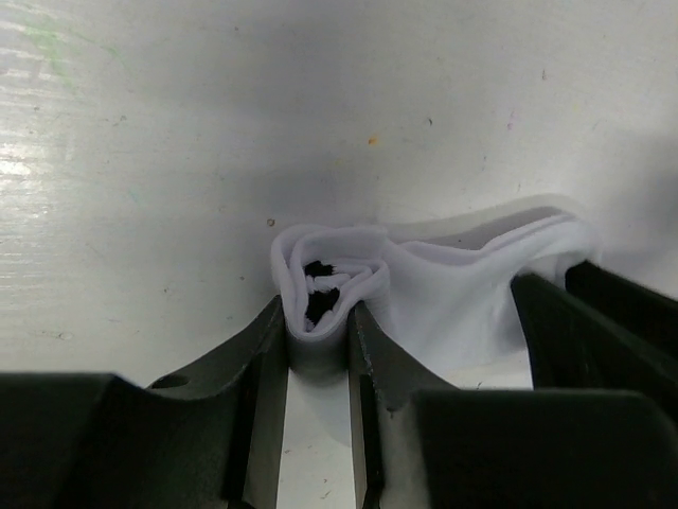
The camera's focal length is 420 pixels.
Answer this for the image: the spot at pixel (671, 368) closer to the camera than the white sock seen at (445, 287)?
yes
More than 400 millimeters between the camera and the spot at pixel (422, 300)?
no
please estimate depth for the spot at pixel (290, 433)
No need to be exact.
From where the picture was taken, the spot at pixel (290, 433) is about 199 millimeters away.
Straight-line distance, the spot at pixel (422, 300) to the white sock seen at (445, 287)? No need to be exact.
A string stretched from the spot at pixel (422, 300) to the white sock seen at (445, 287) would measure 11 millimeters.
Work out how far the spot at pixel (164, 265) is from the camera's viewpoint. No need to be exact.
In camera coordinates, the spot at pixel (164, 265) has a depth of 133 millimeters.
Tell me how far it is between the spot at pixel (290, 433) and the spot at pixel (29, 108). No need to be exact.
The actual distance between the spot at pixel (290, 433) and the spot at pixel (29, 108) is close to 165 millimeters.
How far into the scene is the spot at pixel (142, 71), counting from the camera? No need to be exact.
The distance between the camera and the spot at pixel (142, 71) comes out to 104 millimeters.
